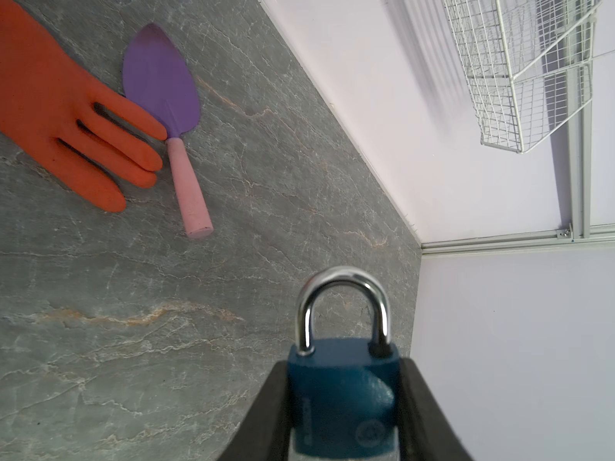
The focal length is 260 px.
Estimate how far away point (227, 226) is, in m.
0.330
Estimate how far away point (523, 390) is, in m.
0.567
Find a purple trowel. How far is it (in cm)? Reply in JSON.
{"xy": [156, 78], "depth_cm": 27.7}
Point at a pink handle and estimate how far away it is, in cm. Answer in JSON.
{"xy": [198, 224], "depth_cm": 26.5}
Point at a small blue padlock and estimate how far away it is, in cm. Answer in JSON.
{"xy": [345, 371], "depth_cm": 8.2}
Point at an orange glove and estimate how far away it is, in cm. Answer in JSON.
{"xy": [28, 89], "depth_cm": 19.5}
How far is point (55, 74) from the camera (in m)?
0.207
